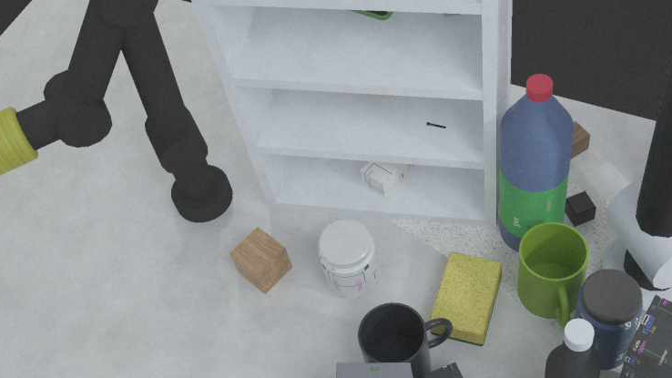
depth from camera for the spot at (442, 305)
Report lengths in inches. Reply in plain English. 46.2 inches from the camera.
Estimate how far from the lens the box at (662, 360) is. Report lengths in inches. Reply in plain English. Its depth is about 35.4 inches.
From where the camera stands, is the spot at (652, 16) or the spot at (468, 170) closer? Reply in plain English. Closer: the spot at (468, 170)
depth of the mug at (400, 338)
Report lengths in inches. Reply in plain English. Roughly 47.0 inches from the viewpoint.
The mug at (400, 338) to the spot at (201, 192), how far, in inches? Reply in plain English. About 14.5 inches, straight-line.
Can you tell how far the bottle at (534, 161) is from the camera, in inches? Reply in plain English. That's 41.8 inches.
Please tell me the depth of the spot at (201, 192) as seen from the camera. Report lengths in inches. Reply in plain English. Depth: 52.0 inches.
